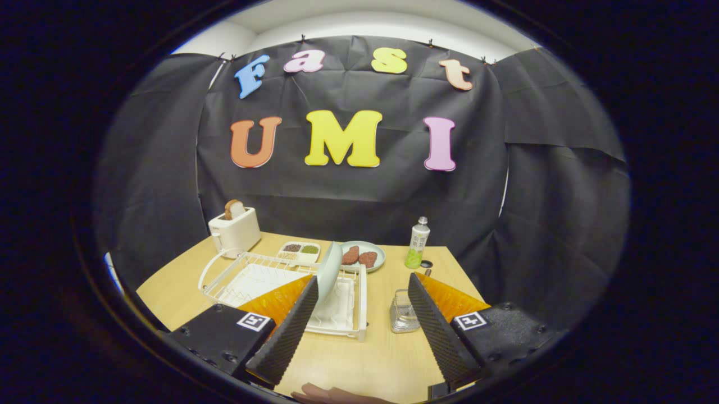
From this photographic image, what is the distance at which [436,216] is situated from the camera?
85.5 centimetres

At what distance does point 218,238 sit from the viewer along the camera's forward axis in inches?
18.35

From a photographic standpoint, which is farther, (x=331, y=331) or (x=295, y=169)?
(x=295, y=169)

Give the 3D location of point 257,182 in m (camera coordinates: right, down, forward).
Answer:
(-0.540, -0.140, 0.792)

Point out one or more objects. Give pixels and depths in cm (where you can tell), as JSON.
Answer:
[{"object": "white wire dish rack", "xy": [247, 280]}, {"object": "white divided dish", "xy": [299, 250], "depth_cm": 66.5}, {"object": "cream toaster", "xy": [234, 229], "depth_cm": 50.8}, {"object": "slim green-and-white bottle", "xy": [417, 242], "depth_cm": 56.9}, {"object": "pale green round plate", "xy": [329, 272]}, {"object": "pale wooden table", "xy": [348, 359]}]

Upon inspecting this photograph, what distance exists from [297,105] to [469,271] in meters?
1.430

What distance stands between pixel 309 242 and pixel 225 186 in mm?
618

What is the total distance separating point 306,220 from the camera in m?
0.858

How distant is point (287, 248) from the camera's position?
662 millimetres

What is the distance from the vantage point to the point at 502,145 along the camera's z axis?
2.396ft

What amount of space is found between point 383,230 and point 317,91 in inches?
33.79

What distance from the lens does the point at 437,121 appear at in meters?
0.724

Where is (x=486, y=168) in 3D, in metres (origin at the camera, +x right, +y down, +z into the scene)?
(0.645, -0.235, 0.776)

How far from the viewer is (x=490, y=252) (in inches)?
32.79

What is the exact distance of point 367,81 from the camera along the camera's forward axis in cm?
66.5

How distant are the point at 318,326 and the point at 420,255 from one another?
1.379 ft

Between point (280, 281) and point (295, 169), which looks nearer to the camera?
point (280, 281)

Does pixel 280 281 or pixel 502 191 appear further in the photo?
pixel 502 191
